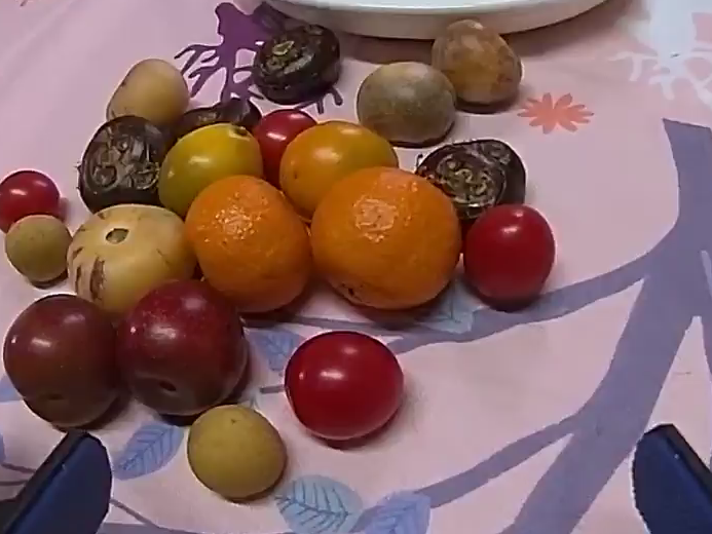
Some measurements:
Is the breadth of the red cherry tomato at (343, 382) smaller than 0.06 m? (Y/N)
Y.
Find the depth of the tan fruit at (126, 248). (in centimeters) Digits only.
19.7
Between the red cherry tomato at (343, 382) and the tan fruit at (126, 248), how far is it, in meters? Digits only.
0.088
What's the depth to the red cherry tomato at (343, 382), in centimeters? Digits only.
16.4
